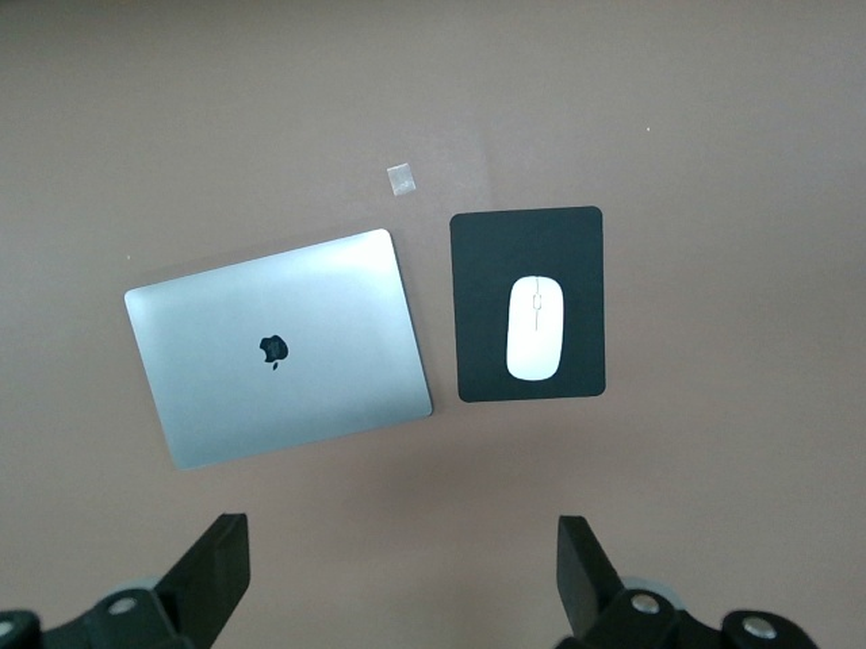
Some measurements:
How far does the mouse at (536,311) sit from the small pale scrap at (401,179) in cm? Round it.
20 cm
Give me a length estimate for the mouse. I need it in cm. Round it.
11 cm
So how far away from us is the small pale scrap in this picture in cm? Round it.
56 cm
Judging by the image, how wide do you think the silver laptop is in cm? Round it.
21 cm
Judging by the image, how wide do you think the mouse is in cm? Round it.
6 cm
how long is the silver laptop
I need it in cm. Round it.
30 cm
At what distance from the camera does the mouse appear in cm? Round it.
57 cm
